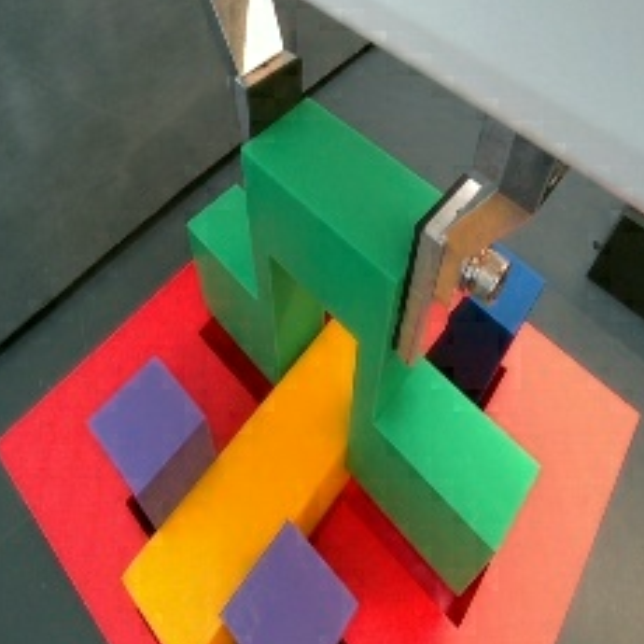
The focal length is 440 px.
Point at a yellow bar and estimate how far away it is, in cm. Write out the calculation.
Position in the image: (287, 463)
Opposite edges: (213, 468), (306, 530)
Size in pixels = √((306 - 213)² + (530 - 468)²) = 112 px
Actual size ≈ 4.2 cm
Depth = focal length × actual size / size in pixels = 440 × 4.2 / 112 = 16.5 cm
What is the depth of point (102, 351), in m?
0.23
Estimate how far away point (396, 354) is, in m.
0.14
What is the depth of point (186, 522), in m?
0.16
